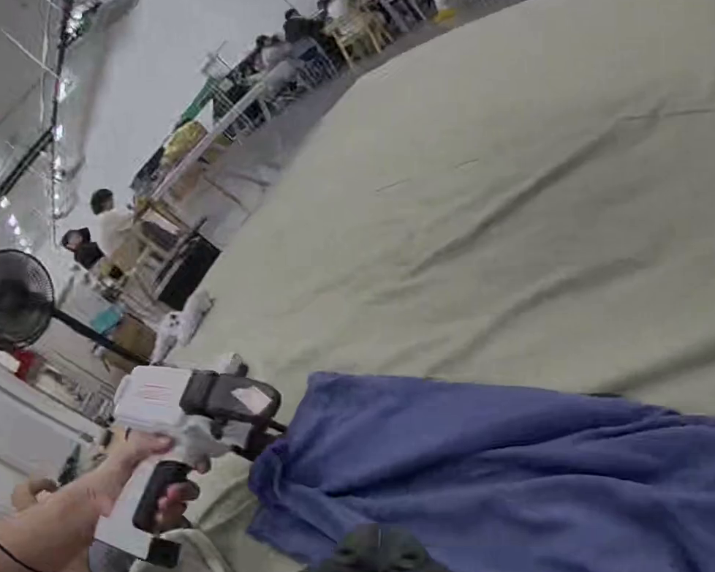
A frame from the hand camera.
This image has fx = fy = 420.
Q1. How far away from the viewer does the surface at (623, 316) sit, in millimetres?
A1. 268 millimetres

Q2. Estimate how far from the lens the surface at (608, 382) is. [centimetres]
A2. 24 centimetres

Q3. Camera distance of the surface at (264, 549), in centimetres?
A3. 36 centimetres

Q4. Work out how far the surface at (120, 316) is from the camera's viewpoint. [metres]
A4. 2.91 metres

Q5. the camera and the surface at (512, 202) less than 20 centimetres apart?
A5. no

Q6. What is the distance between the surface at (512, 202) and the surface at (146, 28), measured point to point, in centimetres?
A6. 1078 centimetres

